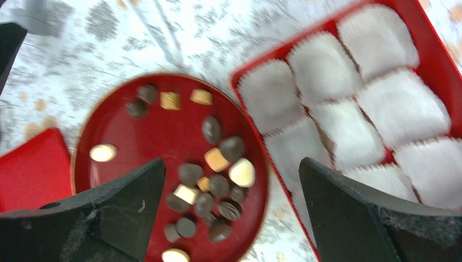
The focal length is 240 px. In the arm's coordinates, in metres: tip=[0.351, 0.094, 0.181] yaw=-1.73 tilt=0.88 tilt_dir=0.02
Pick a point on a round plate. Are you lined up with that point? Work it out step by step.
Round plate: pixel (162, 135)
Spot straight below the gripper: (260, 145)
Gap right in the picture ≈ -0.146 m
Gap up in the picture ≈ 0.015 m
Picture right, in the arm's axes = (cos(yaw), sin(yaw)) = (cos(-1.73), sin(-1.73)) = (-0.159, -0.987)
Picture up, in the arm's axes = (-sin(yaw), cos(yaw)) = (0.987, -0.159)
Move = gap right × picture right + gap up × picture up = -0.146 × (-0.159, -0.987) + 0.015 × (0.987, -0.159) = (0.038, 0.142) m
Goal = tip + move = (0.351, 0.094) + (0.038, 0.142) = (0.389, 0.236) m
Length of the move = √(0.038² + 0.142²) = 0.147 m
Lined up (within 0.02 m)? 0.147 ≥ 0.02, so no
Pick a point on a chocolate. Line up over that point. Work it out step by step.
Chocolate: pixel (230, 209)
Spot straight below the gripper: (260, 145)
Gap right in the picture ≈ -0.042 m
Gap up in the picture ≈ -0.087 m
Picture right, in the arm's axes = (cos(yaw), sin(yaw)) = (cos(-1.73), sin(-1.73)) = (-0.159, -0.987)
Picture up, in the arm's axes = (-sin(yaw), cos(yaw)) = (0.987, -0.159)
Move = gap right × picture right + gap up × picture up = -0.042 × (-0.159, -0.987) + (-0.087) × (0.987, -0.159) = (-0.079, 0.055) m
Goal = tip + move = (0.351, 0.094) + (-0.079, 0.055) = (0.272, 0.149) m
Length of the move = √((-0.079)² + 0.055²) = 0.096 m
Lined up already (within 0.02 m)? 0.096 ≥ 0.02, so no
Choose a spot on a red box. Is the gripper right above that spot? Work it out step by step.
Red box: pixel (437, 70)
Spot straight below the gripper: (260, 145)
Gap right in the picture ≈ 0.189 m
Gap up in the picture ≈ 0.081 m
Picture right, in the arm's axes = (cos(yaw), sin(yaw)) = (cos(-1.73), sin(-1.73)) = (-0.159, -0.987)
Picture up, in the arm's axes = (-sin(yaw), cos(yaw)) = (0.987, -0.159)
Move = gap right × picture right + gap up × picture up = 0.189 × (-0.159, -0.987) + 0.081 × (0.987, -0.159) = (0.050, -0.199) m
Goal = tip + move = (0.351, 0.094) + (0.050, -0.199) = (0.401, -0.105) m
Length of the move = √(0.050² + (-0.199)²) = 0.205 m
Lined up (within 0.02 m)? 0.205 ≥ 0.02, so no
